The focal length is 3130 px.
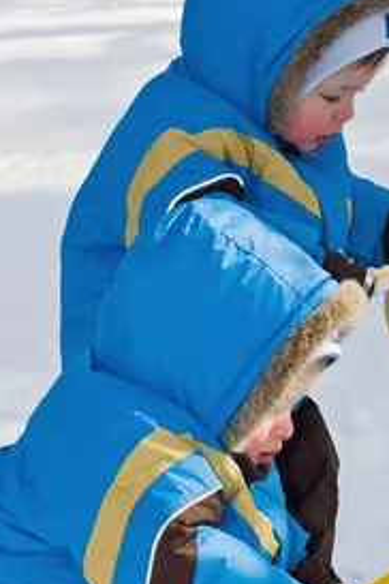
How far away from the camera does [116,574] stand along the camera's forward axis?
3.97 meters

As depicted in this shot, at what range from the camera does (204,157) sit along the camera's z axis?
4.88 meters

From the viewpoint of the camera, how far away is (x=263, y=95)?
5133mm

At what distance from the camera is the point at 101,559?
3997 mm

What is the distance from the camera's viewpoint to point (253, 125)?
515 cm

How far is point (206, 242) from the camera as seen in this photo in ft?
13.3

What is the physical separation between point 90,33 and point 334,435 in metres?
6.57

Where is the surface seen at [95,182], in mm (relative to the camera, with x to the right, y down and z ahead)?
(-165, -180, 5191)

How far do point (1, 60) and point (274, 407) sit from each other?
899 cm

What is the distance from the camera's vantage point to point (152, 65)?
12.3 meters

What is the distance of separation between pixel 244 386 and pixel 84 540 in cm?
30

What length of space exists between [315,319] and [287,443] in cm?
143

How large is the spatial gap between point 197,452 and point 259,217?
79cm

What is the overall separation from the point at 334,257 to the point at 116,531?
95 cm

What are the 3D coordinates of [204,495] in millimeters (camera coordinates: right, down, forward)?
(12, 258, 3967)

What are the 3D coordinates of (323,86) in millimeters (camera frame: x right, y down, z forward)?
(212, -336, 5132)

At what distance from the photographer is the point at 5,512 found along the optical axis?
4369 millimetres

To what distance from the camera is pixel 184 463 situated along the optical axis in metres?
3.96
